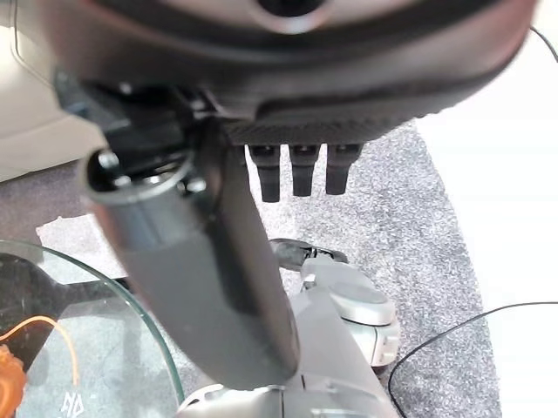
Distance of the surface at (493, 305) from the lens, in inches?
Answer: 20.6
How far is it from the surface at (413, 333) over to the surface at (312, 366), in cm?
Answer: 50.8
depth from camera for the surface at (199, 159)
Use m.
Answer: 0.055
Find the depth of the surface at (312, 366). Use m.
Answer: 0.133
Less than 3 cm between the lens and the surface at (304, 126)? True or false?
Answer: false
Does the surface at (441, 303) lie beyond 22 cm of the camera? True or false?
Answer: true
